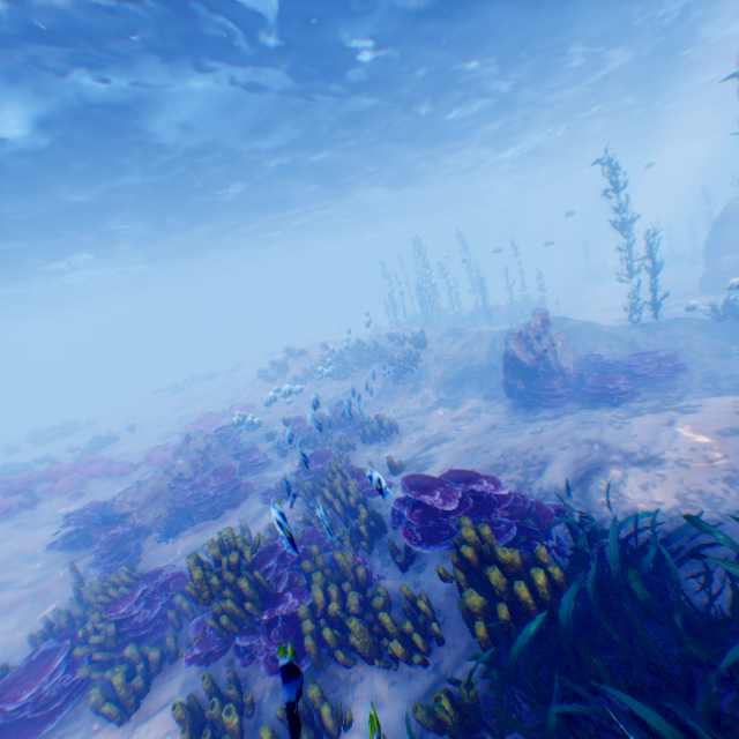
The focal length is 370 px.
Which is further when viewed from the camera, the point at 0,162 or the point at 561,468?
the point at 0,162

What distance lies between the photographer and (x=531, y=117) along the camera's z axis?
23.6 m

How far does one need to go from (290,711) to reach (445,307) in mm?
47982

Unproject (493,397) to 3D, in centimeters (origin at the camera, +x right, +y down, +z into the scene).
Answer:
(464, 106, 1381)

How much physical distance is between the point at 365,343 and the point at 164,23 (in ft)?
52.1

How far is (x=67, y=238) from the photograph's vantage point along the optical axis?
23062 millimetres

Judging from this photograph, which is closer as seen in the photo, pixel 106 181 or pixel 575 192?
pixel 106 181

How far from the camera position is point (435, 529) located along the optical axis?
5.39 meters

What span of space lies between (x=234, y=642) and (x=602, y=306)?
2690 centimetres

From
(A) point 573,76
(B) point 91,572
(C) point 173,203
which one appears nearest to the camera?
(B) point 91,572

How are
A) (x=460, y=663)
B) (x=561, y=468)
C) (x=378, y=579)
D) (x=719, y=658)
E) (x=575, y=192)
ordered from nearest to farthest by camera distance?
(x=719, y=658) → (x=460, y=663) → (x=378, y=579) → (x=561, y=468) → (x=575, y=192)

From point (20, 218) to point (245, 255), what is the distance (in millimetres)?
29281

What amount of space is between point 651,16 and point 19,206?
94.3ft

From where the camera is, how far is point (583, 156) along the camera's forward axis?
4100 cm

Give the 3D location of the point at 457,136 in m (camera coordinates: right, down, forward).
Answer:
(5.63, -14.83, 23.55)

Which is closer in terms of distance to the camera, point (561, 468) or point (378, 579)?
point (378, 579)

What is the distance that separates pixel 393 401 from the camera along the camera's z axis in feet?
54.4

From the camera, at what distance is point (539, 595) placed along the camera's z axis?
3943mm

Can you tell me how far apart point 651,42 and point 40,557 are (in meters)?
31.9

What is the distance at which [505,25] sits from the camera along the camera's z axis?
13.2 metres

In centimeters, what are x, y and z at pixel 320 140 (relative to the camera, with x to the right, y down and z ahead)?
(-247, -1154, 1861)

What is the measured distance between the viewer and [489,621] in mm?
4062

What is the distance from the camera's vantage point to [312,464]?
10594 millimetres
